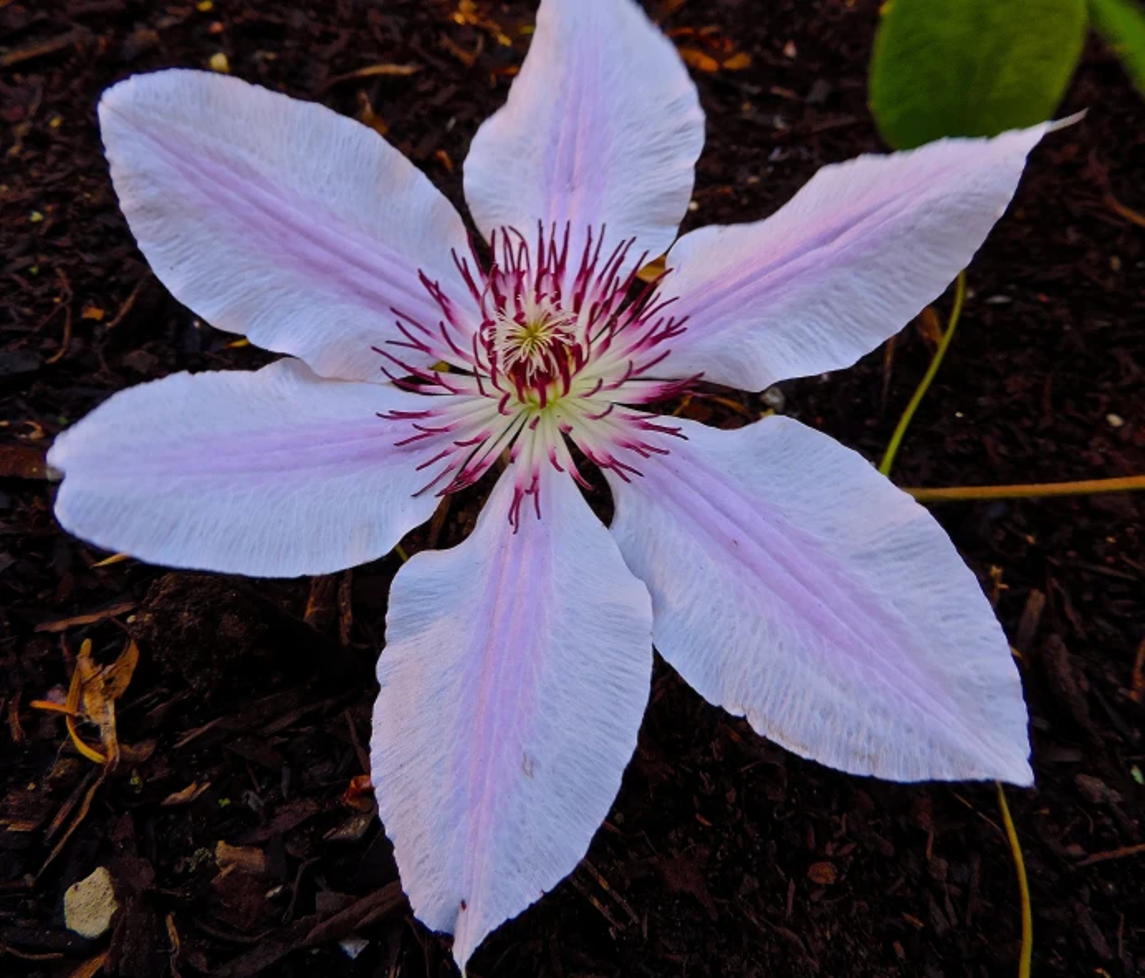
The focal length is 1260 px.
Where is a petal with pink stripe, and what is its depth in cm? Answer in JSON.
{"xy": [821, 606], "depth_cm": 18.5}
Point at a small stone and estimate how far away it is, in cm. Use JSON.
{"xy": [90, 906], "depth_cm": 21.1}
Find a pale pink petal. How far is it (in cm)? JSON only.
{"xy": [505, 709], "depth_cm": 18.4}
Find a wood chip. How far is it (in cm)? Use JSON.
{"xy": [86, 618], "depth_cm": 23.5}
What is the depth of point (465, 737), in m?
0.182
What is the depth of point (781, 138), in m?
0.316
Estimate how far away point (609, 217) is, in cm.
21.4
